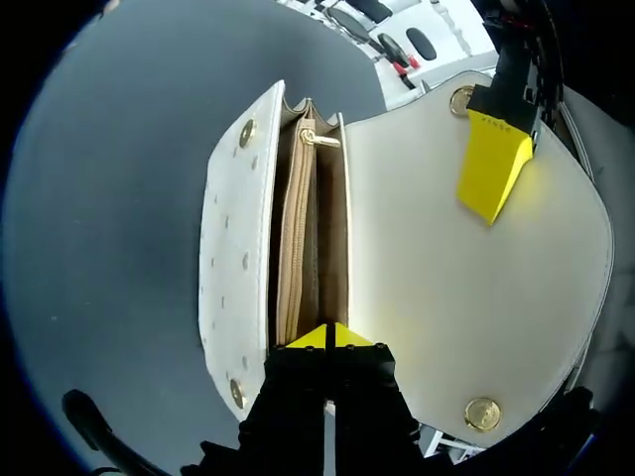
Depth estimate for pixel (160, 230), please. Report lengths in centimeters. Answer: 14.6 centimeters
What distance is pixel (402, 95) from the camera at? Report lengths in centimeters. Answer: 91.2 centimeters
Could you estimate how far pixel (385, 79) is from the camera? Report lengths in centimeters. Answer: 201.7 centimeters
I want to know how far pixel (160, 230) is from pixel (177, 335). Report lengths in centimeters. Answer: 10.0 centimeters
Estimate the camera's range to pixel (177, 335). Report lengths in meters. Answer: 0.148 meters
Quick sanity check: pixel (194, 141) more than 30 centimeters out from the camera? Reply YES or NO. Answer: NO
